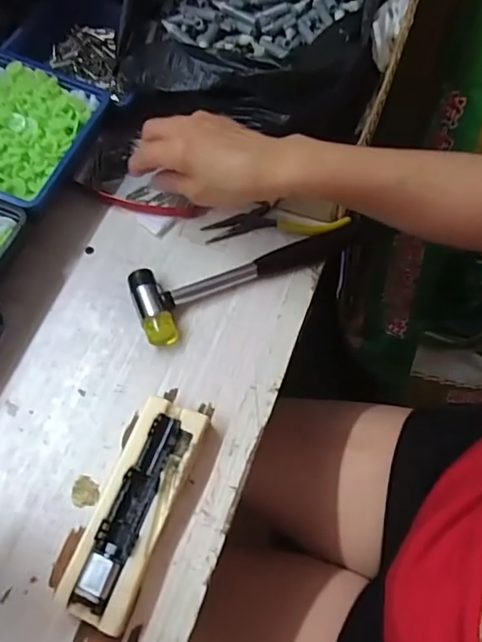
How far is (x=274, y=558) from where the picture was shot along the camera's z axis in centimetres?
50.8

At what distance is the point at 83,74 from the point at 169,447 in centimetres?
37.6

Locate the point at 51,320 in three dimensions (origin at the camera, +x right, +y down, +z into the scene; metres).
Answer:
(-0.156, -0.001, 0.414)

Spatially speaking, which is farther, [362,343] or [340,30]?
[362,343]

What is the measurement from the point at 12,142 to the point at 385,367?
796mm

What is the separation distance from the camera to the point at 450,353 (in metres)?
0.903

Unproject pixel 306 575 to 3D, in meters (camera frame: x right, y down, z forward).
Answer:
(0.060, 0.235, 0.497)

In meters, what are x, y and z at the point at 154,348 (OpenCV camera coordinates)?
(-0.068, 0.021, 0.402)

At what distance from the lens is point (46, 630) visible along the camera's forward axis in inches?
12.75

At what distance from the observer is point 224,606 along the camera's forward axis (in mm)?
494

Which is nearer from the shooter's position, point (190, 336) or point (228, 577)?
point (190, 336)

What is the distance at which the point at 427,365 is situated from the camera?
3.056 ft

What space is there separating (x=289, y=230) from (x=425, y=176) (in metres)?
0.129

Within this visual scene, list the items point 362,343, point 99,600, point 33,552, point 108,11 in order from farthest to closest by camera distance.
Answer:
1. point 362,343
2. point 108,11
3. point 33,552
4. point 99,600

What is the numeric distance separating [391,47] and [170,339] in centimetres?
32.7

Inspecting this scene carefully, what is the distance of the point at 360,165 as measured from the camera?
0.354 meters

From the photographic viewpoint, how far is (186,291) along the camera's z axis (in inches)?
16.25

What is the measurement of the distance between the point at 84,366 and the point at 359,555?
0.301 m

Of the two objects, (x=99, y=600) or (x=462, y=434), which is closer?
(x=99, y=600)

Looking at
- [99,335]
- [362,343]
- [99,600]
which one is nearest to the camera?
[99,600]

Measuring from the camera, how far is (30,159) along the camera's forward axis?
42.0 centimetres

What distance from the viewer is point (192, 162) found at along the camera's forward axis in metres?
0.351
